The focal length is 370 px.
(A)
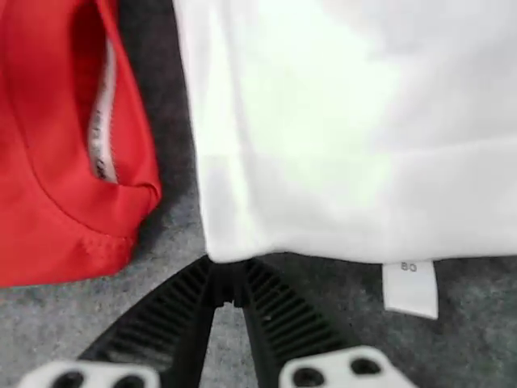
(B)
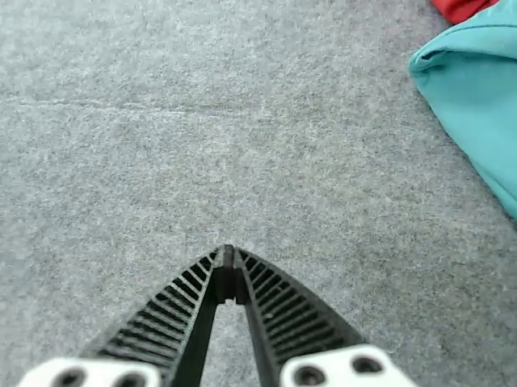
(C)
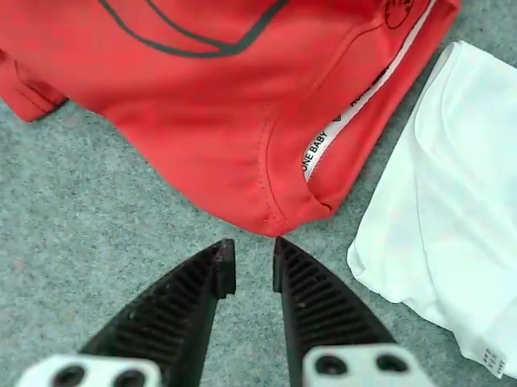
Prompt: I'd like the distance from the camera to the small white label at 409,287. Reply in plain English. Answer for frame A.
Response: The estimated depth of the small white label at 409,287 from the camera is 12.2 centimeters.

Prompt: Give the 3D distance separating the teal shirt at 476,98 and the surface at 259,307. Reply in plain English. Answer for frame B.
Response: The distance from the teal shirt at 476,98 to the surface at 259,307 is 18.3 centimeters.

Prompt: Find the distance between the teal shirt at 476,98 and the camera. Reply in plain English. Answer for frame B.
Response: The teal shirt at 476,98 is at a depth of 20.4 centimeters.

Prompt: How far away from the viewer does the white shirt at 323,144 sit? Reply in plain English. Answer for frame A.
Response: The depth of the white shirt at 323,144 is 12.6 centimeters.

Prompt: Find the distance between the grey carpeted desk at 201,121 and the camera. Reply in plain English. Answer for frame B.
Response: The range from the camera to the grey carpeted desk at 201,121 is 26.4 centimeters.

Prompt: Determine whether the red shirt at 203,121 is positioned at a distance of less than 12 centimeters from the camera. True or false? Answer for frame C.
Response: false

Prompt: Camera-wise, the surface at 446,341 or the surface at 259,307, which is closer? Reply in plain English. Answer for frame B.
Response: When the surface at 446,341 and the surface at 259,307 are compared by distance to the camera, the closer is the surface at 259,307.

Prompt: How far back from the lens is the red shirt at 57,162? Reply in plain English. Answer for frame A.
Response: The red shirt at 57,162 is at a depth of 13.4 centimeters.

